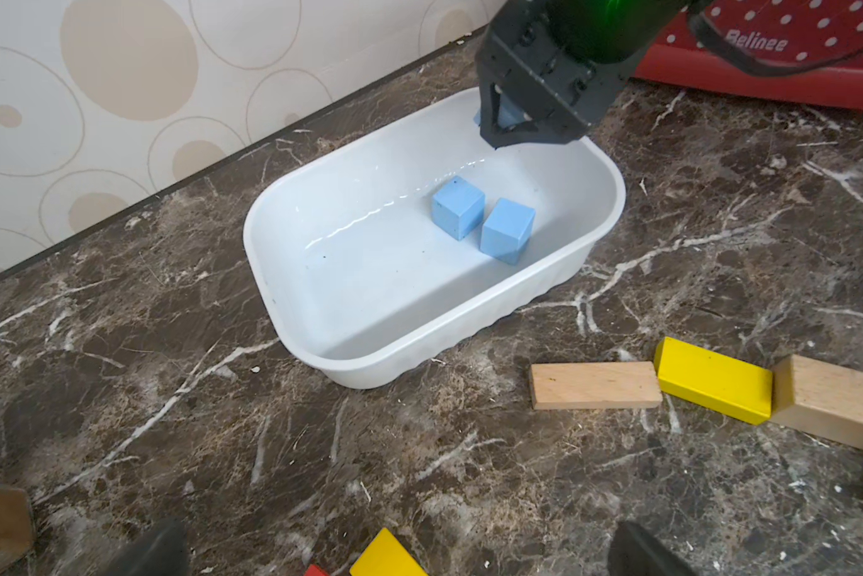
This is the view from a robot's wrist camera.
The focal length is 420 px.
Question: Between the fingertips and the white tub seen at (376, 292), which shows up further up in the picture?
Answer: In the picture, the white tub seen at (376, 292) appears further up.

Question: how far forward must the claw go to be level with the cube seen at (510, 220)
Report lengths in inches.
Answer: Estimated 9.5 in.

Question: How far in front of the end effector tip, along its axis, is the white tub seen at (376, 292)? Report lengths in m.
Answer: 0.238 m from the fingertips.

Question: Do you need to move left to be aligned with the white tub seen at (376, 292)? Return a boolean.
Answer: True

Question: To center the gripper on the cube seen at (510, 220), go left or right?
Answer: That's right.

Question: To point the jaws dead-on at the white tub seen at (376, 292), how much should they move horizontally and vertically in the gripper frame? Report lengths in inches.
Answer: Go 0.7 in to the left and 2.2 in down.

